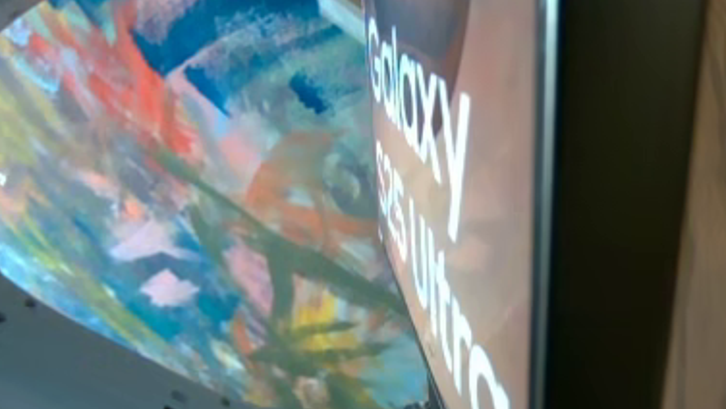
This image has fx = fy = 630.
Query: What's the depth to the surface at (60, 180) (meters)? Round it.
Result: The surface at (60, 180) sits about 1.20 meters away.
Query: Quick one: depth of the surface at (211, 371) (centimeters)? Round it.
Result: About 149 centimeters.
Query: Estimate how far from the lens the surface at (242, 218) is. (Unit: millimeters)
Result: About 1120 millimeters.
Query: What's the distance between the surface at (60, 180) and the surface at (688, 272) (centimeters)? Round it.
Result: It's about 111 centimeters.
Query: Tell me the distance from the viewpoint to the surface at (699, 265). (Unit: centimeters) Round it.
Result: I'd estimate 39 centimeters.
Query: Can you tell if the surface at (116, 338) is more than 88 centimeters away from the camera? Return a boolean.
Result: True
